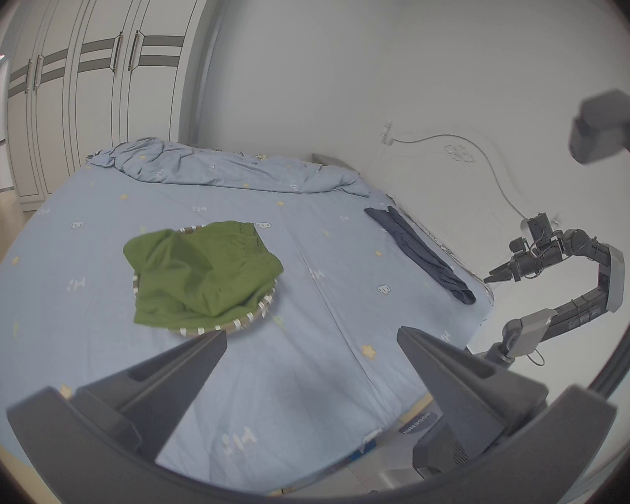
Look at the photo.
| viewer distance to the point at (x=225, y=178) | 0.73m. |
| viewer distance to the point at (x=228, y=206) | 0.62m. |
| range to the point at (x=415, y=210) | 1.26m. |
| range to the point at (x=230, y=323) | 0.26m. |
